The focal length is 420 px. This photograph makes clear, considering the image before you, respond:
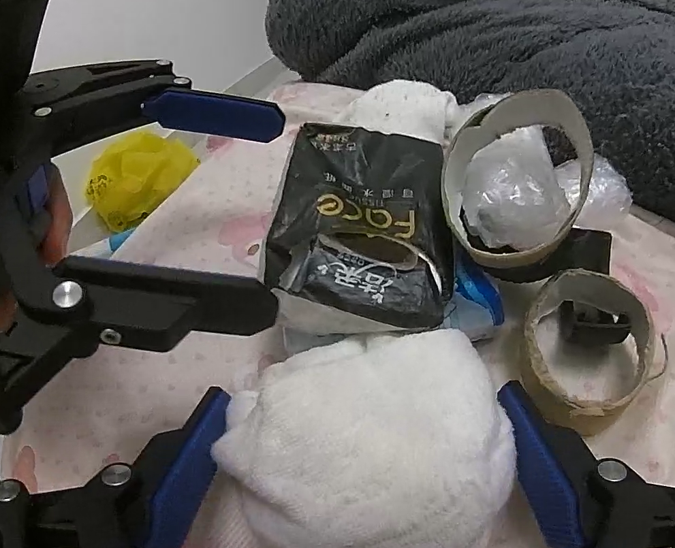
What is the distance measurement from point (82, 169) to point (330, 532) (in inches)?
48.96

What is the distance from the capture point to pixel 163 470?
7.7 centimetres

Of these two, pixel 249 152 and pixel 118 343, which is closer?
pixel 118 343

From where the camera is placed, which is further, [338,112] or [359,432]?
[338,112]

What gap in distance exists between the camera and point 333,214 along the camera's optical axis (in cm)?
12.2

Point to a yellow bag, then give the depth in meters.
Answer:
(140, 178), 1.006 meters

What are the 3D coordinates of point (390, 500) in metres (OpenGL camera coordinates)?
(0.010, -0.044, -0.072)

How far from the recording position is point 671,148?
0.453 ft

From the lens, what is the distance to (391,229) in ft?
0.40

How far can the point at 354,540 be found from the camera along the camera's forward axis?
70 mm

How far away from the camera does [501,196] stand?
4.70 inches

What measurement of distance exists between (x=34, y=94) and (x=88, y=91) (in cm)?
2.4

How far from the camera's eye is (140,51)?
3.586 feet

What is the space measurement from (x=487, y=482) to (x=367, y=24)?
0.966ft

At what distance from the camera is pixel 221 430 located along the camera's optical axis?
99 mm

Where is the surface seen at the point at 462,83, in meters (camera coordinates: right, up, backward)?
(0.072, 0.113, -0.221)

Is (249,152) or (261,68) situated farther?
(261,68)

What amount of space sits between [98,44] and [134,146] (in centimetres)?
35.0
